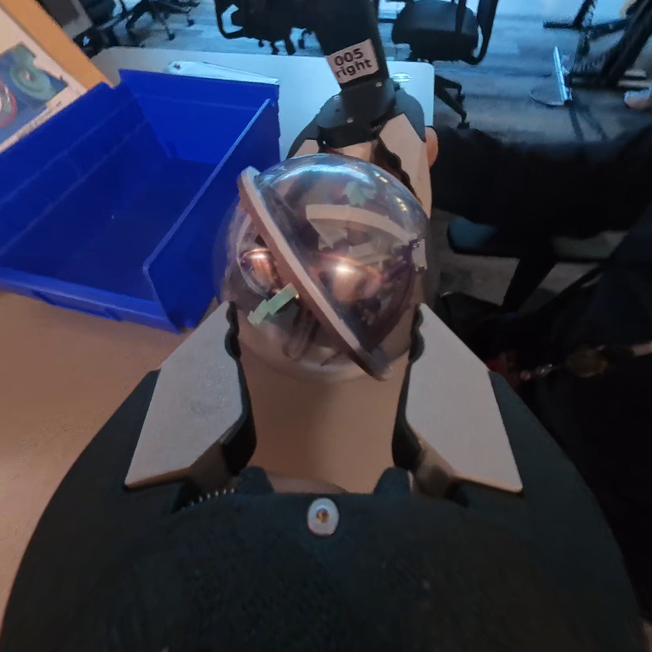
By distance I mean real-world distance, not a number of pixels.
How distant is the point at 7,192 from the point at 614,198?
0.65 m

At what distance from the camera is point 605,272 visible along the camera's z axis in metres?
0.29

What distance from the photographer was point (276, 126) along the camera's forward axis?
336 mm

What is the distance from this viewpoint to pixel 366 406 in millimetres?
238

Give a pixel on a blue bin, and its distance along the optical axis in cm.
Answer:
(106,194), 34.6 cm

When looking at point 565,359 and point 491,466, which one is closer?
point 491,466

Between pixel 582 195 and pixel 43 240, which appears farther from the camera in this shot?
pixel 582 195

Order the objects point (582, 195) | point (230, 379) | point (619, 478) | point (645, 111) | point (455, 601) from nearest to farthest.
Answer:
1. point (455, 601)
2. point (230, 379)
3. point (619, 478)
4. point (582, 195)
5. point (645, 111)

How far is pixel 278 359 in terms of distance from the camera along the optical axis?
154mm

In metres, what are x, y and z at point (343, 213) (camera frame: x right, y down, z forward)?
(0.009, -0.057, 0.139)

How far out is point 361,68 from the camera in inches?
9.28

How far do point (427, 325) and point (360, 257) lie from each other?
0.05 meters

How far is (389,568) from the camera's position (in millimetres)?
44

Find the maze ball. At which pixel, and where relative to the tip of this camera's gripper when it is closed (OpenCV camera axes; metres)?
[328, 261], offset (0.001, -0.017, -0.019)

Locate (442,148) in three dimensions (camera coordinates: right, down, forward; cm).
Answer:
(12.9, -19.7, 30.3)

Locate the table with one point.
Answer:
(53, 370)

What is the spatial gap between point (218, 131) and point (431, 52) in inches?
73.71

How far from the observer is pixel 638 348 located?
0.756 ft

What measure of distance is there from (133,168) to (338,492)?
1.532ft

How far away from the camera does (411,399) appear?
0.255 feet
